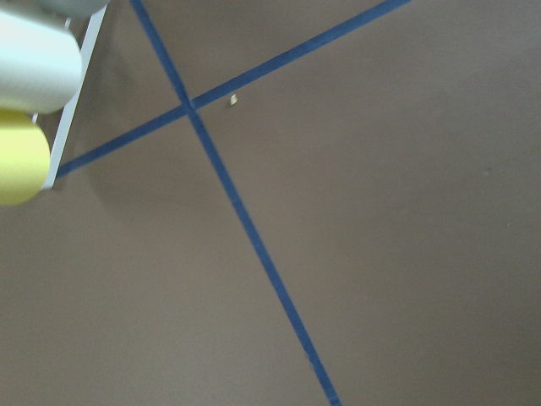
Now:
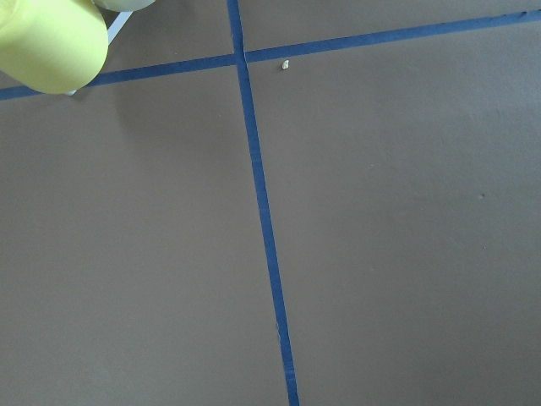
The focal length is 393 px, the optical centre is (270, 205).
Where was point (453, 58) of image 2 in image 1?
[408, 34]
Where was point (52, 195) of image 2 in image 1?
[62, 284]
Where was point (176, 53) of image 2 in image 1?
[129, 122]
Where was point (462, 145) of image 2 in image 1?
[446, 124]
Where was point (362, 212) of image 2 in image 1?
[355, 224]
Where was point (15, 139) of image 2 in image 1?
[17, 243]
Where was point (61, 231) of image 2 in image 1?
[78, 314]
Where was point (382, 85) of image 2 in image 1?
[338, 87]
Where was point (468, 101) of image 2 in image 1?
[439, 75]
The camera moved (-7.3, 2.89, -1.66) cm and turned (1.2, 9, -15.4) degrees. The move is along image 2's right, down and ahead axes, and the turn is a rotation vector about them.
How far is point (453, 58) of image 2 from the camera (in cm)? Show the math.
Match in image 1: (408, 34)
Lens distortion: small
Corrected for the turn = (408, 34) rotated by (-1.2, -9, 15.4) degrees = (378, 84)
Disparity in x = 378 - 453 = -75 px
Pixels from centre = 378 - 270 = 108 px
Depth = (focal length × move right - pixels from centre × move ahead) / disparity = (393 × (-7.3) - 108 × (-1.66)) / (-75) = (-2868.9 - (-179.28)) / (-75) = -2689.62 / (-75) = 35.9 cm
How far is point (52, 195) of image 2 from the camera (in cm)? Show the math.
Match in image 1: (62, 284)
Lens distortion: small
Corrected for the turn = (62, 284) rotated by (-1.2, -9, 15.4) degrees = (-42, 228)
Disparity in x = -42 - 52 = -94 px
Pixels from centre = -42 - 270 = -312 px
Depth = (focal length × move right - pixels from centre × move ahead) / disparity = (393 × (-7.3) - (-312) × (-1.66)) / (-94) = (-2868.9 - 517.92) / (-94) = -3386.82 / (-94) = 36.0 cm
